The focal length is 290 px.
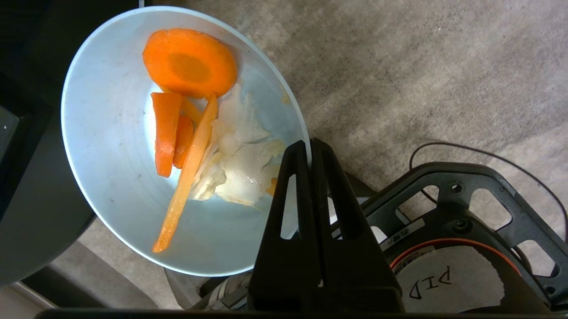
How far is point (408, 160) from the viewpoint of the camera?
729 mm

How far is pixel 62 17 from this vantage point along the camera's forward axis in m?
0.25

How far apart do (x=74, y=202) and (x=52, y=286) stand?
0.97m

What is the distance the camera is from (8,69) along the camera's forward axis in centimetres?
27.0

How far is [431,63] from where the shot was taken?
63.7 centimetres

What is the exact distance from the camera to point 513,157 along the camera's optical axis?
710 mm

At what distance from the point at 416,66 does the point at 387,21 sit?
0.12m

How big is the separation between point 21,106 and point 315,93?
53.2 centimetres

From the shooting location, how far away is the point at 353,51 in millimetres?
640

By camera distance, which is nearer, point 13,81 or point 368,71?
point 13,81

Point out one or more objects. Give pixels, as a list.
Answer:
- bowl [115,185]
- scraps [195,129]

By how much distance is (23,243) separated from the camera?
352mm

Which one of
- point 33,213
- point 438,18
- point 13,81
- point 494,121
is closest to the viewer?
point 13,81

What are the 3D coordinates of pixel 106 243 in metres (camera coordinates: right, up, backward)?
(-0.603, -0.269, -0.946)

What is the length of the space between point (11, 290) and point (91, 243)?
21.5 cm

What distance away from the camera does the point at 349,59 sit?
0.65 meters

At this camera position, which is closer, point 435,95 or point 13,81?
point 13,81

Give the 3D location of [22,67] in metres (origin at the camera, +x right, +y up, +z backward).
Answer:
(-0.251, 0.091, -0.267)
